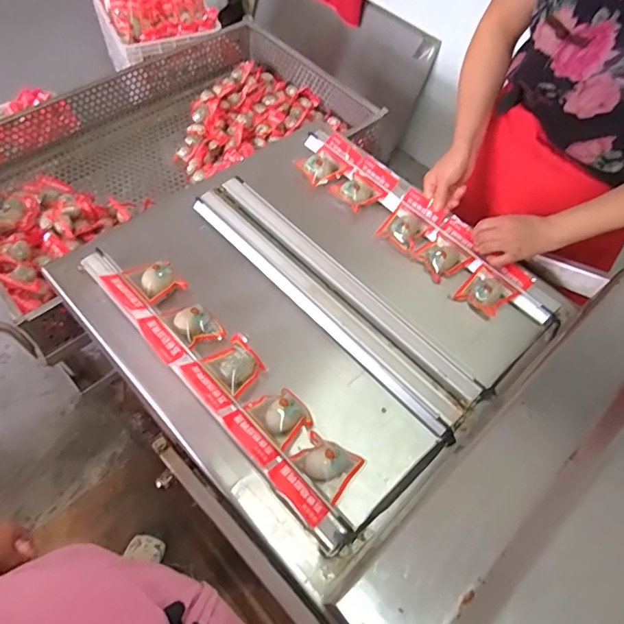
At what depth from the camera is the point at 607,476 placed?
55.7 centimetres

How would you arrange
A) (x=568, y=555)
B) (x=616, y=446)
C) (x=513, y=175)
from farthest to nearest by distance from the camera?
1. (x=513, y=175)
2. (x=616, y=446)
3. (x=568, y=555)

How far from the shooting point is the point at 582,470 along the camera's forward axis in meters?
0.572

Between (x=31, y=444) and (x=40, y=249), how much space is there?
0.714 meters

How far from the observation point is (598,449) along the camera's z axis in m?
0.590

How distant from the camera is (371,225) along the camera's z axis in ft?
3.331

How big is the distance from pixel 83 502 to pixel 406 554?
4.205 feet

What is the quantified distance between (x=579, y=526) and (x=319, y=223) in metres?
0.732

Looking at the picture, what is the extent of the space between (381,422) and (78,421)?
1241 mm

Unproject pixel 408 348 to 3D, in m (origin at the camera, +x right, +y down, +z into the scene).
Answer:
(0.165, 0.062, 0.813)

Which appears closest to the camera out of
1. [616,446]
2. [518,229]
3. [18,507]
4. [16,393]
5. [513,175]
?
[616,446]

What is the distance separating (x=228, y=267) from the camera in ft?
3.055

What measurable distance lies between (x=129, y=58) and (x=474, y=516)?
1.840 metres

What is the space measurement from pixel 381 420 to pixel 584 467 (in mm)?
285

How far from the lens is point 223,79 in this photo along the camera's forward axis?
5.916 feet

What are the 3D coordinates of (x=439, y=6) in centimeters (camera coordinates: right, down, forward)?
(53.9, -129.5, 201.8)

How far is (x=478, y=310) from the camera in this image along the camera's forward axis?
0.880 metres

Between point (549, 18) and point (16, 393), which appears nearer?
point (549, 18)

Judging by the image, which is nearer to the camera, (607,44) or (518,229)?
(607,44)

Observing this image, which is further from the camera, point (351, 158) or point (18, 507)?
point (18, 507)

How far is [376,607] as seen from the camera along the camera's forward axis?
0.494 metres

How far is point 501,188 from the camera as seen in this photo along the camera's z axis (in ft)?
3.411

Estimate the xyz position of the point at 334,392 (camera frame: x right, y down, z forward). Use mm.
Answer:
(36, 132, 778)
